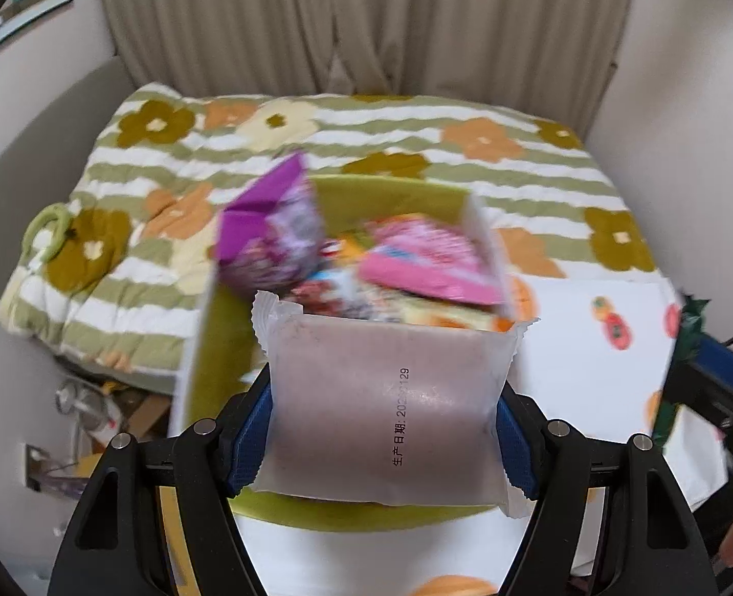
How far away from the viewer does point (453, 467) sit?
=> That's 3.5 in.
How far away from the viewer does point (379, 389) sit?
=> That's 3.8 in.
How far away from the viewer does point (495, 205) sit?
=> That's 29.7 in.
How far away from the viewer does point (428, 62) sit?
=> That's 39.3 in.
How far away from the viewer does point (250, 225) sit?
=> That's 9.3 in.
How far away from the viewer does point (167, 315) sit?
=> That's 22.0 in.
